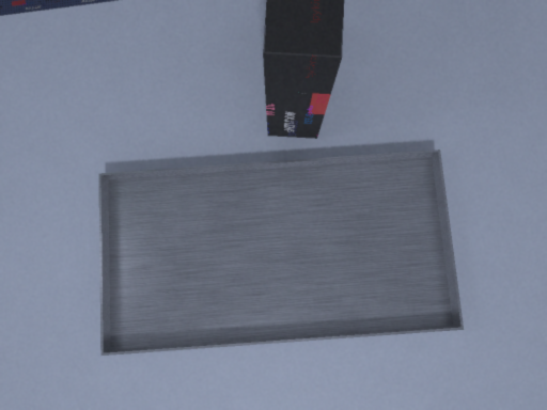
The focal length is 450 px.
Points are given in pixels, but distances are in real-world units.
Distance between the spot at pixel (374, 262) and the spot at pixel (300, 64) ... 20.9 cm
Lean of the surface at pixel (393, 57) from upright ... 90 degrees
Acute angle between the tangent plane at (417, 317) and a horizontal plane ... 0 degrees
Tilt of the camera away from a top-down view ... 9 degrees
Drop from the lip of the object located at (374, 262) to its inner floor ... 1.8 cm
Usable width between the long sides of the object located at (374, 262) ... 15.8 cm
